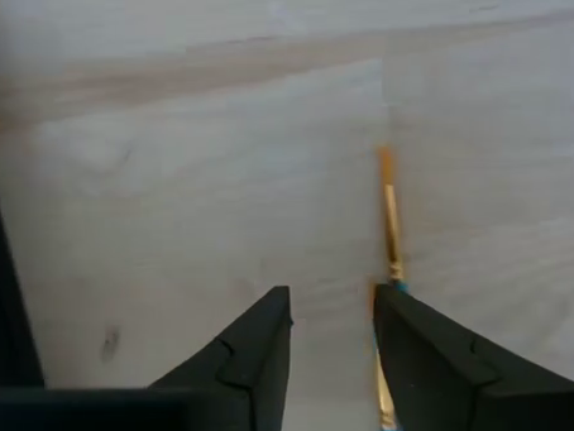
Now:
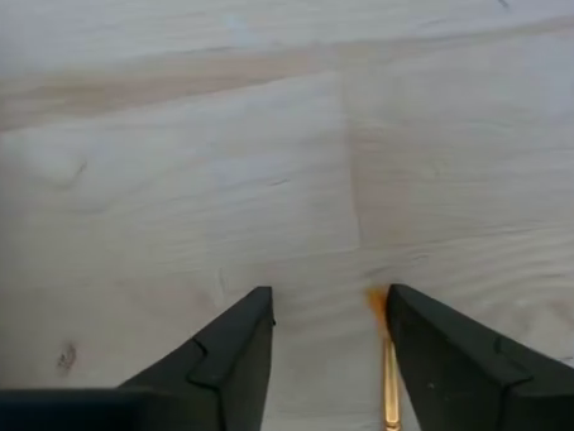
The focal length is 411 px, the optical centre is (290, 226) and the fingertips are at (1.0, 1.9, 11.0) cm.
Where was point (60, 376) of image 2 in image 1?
[104, 360]
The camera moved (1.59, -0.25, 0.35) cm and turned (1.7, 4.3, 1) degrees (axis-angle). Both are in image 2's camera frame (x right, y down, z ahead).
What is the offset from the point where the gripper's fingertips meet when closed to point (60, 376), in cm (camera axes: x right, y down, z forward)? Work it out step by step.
Same point in image 1: (104, 360)
Lens distortion: small
With the camera's turn undone = (104, 360) rotated by (-1.7, -4.3, -1) degrees = (66, 383)
Disparity in y = 383 - 376 = 7 px, too small to triangulate
Depth ≈ 12.4 cm
Right of the camera = (x - centre x) × depth / focal length = (60 - 290) × 12.4 / 411 = -6.9 cm
Down from the camera = (y - centre y) × depth / focal length = (376 - 226) × 12.4 / 411 = 4.5 cm
Offset = (right, down, depth) - fingertips = (-6.9, 4.5, 12.4) - (1.0, 1.9, 11.0) = (-7.9, 2.6, 1.4) cm
Between the fingers? no
